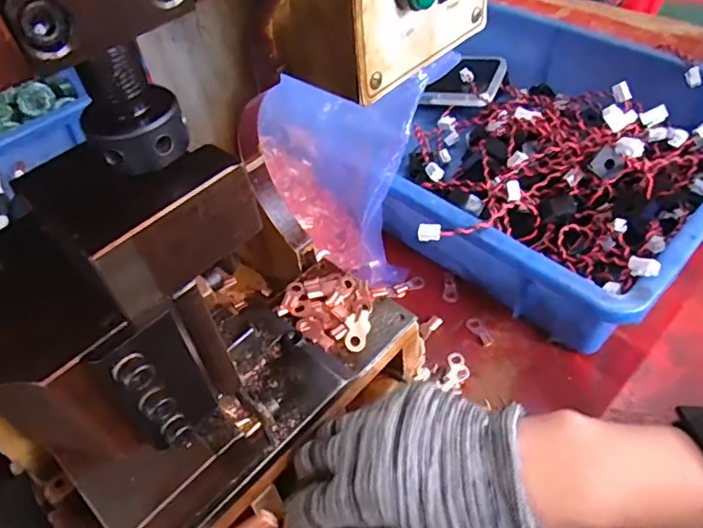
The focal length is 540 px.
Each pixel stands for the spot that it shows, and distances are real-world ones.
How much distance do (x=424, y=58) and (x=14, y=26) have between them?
19.5 centimetres

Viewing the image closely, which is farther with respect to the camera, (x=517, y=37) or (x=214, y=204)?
(x=517, y=37)

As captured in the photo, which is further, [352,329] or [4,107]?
[4,107]

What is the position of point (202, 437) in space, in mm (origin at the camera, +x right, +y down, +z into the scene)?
(-67, 78, 244)

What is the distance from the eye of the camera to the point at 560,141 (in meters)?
0.430

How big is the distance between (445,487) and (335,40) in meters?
0.200

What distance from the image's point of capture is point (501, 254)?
347 mm

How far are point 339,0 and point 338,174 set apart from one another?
211 millimetres

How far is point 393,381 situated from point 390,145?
159 mm

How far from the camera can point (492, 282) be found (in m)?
0.387

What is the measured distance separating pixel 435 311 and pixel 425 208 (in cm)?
8.1

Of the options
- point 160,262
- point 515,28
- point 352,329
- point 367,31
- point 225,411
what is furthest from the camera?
point 515,28

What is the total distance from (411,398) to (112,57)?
0.650 ft

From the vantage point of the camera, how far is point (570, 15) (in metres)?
0.731

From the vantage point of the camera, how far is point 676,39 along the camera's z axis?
67.1 cm

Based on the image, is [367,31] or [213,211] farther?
[367,31]

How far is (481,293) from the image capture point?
411 mm

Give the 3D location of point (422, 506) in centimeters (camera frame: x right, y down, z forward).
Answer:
(3.0, 10.4, 23.3)

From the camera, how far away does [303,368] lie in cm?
30.1

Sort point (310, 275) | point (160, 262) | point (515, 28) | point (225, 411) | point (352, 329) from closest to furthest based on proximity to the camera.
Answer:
point (160, 262) < point (225, 411) < point (352, 329) < point (310, 275) < point (515, 28)

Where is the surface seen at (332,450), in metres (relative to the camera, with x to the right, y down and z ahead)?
(-0.009, 0.091, 0.264)

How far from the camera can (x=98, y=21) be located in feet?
0.413

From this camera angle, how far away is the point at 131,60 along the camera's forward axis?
153 mm
